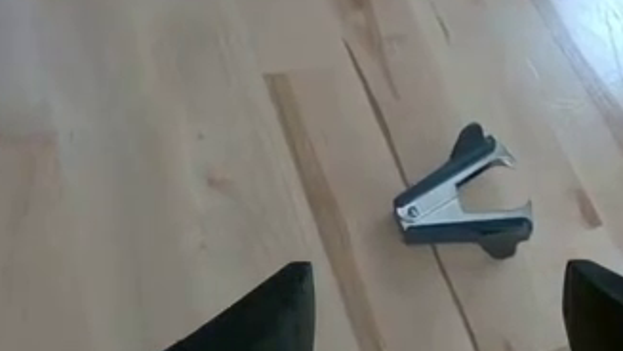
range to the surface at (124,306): 22.8 centimetres.
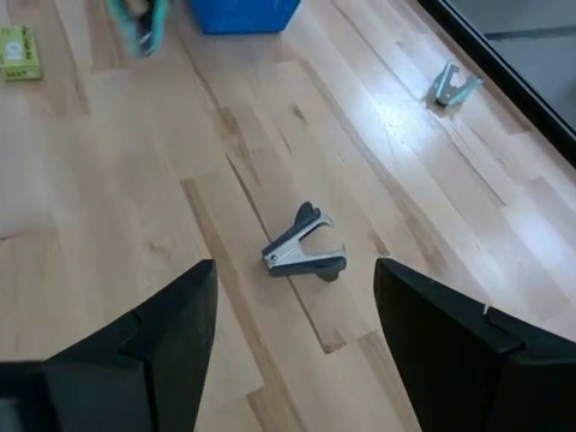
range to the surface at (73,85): 30.9 centimetres.
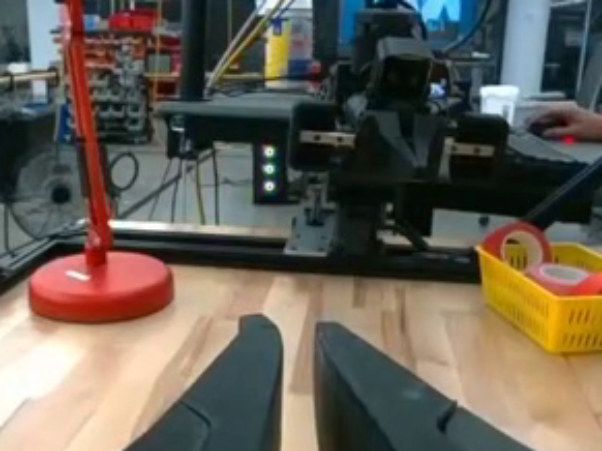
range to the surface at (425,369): 54.6 centimetres.
